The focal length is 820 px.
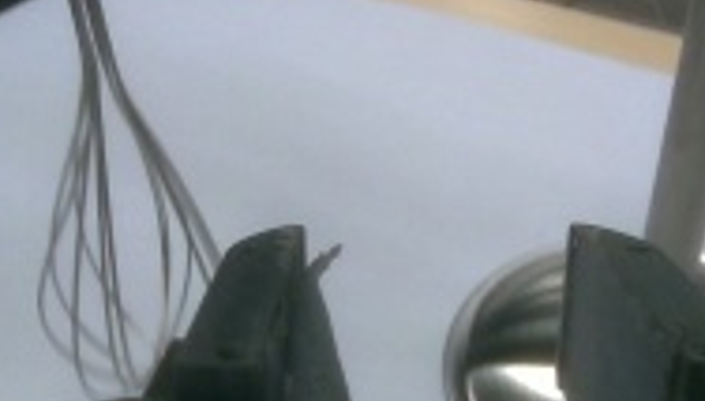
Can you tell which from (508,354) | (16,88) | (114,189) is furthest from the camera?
(16,88)

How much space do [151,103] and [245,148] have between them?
80 mm

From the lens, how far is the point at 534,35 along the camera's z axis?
0.553 meters

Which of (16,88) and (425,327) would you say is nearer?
(425,327)

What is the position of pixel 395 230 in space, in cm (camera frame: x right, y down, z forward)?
(2.0, 1.4, 37.9)

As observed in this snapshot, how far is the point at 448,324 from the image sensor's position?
13.01 inches

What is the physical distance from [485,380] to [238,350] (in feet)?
0.789

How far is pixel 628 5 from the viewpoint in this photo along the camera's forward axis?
1940 millimetres

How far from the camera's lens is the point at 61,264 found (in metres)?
0.375

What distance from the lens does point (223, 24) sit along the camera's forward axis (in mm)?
559

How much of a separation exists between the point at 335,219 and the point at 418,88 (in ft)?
0.409

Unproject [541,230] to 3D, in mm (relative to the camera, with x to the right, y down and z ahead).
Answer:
(87, 14, 372)

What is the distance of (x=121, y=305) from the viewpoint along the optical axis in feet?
1.153

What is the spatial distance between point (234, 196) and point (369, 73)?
13.3 cm

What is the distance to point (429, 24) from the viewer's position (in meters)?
0.540

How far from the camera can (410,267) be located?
14.12 inches

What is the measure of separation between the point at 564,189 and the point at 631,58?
0.167 m

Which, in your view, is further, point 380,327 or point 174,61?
point 174,61

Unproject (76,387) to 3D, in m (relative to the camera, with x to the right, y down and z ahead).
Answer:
(-0.108, 0.074, 0.317)

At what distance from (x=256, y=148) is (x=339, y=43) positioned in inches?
4.79

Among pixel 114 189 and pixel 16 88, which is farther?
pixel 16 88

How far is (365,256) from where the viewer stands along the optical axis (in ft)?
1.202

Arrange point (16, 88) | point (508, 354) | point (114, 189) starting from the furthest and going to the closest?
point (16, 88) → point (114, 189) → point (508, 354)
